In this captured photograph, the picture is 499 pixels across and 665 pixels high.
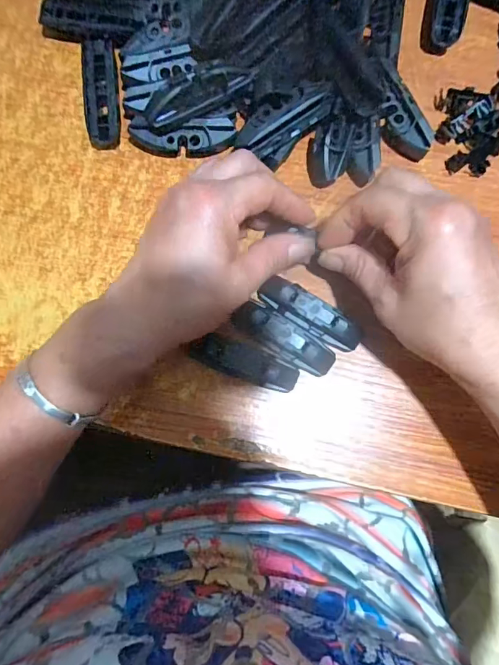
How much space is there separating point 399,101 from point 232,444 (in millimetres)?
256

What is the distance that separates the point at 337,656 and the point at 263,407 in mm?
138

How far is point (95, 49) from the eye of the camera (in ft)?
0.985

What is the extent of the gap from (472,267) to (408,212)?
40mm

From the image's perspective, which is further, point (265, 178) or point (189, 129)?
point (189, 129)

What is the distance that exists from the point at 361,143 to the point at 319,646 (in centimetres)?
29.5

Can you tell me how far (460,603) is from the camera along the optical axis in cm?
47.2

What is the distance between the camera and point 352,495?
1.251ft

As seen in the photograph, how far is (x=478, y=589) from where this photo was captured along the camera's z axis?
0.475 metres

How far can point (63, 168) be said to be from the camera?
1.006 feet

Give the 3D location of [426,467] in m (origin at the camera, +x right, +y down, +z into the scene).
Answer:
(0.116, 0.088, 0.287)

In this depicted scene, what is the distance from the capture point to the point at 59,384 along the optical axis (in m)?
0.220

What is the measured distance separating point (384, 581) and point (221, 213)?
29.1cm

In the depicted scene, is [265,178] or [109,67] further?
[109,67]

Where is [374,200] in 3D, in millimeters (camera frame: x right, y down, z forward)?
(66, -69, 230)

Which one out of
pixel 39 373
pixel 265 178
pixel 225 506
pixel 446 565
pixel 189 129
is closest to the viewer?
pixel 39 373

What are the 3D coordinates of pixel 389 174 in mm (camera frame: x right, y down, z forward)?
(81, -91, 252)

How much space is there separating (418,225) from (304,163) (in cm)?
12.9

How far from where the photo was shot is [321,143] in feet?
0.952

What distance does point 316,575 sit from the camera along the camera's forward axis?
0.963ft

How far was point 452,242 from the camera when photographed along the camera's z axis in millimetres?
207

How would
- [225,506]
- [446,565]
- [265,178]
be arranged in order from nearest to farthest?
[265,178]
[225,506]
[446,565]

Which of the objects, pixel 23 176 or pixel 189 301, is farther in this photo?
pixel 23 176
